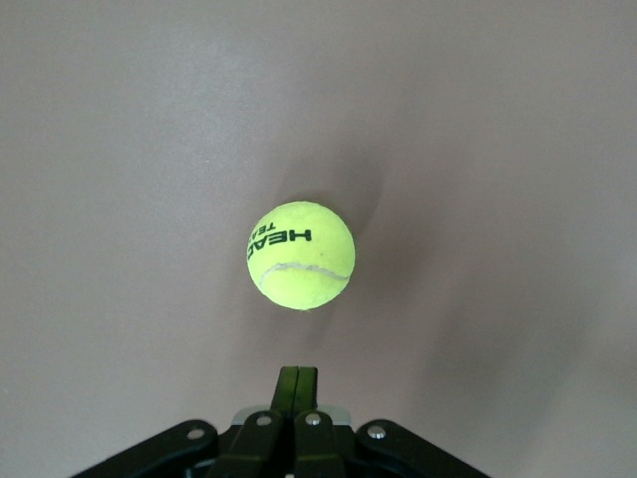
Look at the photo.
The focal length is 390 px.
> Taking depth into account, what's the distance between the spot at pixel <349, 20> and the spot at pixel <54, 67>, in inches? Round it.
They're about 7 in apart.
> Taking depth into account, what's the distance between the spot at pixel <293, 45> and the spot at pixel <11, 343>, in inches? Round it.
They're about 11 in apart.
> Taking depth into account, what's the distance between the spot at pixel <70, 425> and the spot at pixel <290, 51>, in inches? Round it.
They're about 12 in apart.
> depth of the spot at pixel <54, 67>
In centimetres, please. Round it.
The depth is 23 cm.
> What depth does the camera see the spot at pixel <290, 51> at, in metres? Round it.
The camera is 0.24 m from the spot at pixel <290, 51>.
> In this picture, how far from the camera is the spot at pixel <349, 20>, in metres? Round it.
Somewhere near 0.24 m.
